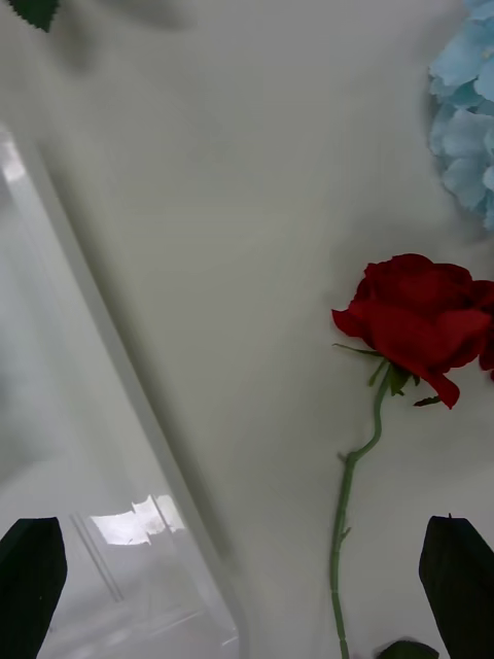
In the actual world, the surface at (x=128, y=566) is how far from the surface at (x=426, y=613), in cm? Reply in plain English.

Between the surface at (x=128, y=566) and the surface at (x=426, y=613), the distance is 24.3 centimeters.

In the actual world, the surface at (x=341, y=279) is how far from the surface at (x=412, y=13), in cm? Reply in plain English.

Between the surface at (x=341, y=279) and the surface at (x=412, y=13), the distance is 17.0 centimeters.

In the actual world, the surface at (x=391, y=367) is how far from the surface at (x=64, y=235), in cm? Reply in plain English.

Between the surface at (x=391, y=367) and the surface at (x=64, y=235), the distance is 22.3 centimeters.

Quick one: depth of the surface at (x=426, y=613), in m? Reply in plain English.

The distance from the camera to the surface at (x=426, y=613) is 0.323 meters.

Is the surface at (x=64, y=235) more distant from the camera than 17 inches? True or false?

false

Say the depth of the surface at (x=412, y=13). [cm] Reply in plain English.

The distance between the lens and the surface at (x=412, y=13) is 24.9 centimeters.

